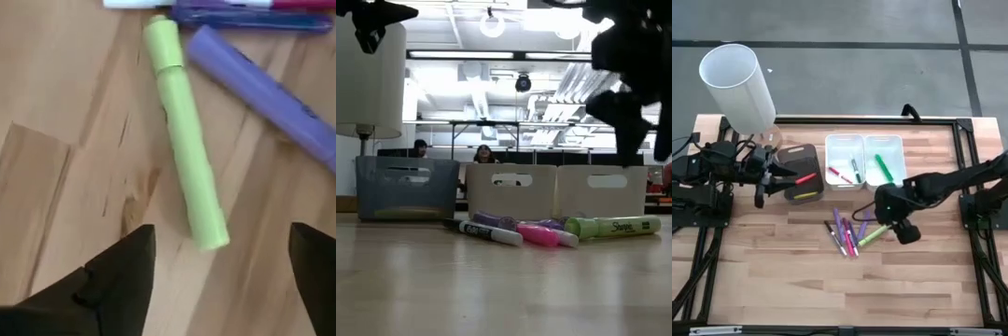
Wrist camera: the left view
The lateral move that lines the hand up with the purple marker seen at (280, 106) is 3 cm right.
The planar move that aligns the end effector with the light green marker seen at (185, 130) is 2 cm left and 2 cm up.
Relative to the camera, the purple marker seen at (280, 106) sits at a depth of 16 cm.
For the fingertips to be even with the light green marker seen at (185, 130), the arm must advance 7 cm.
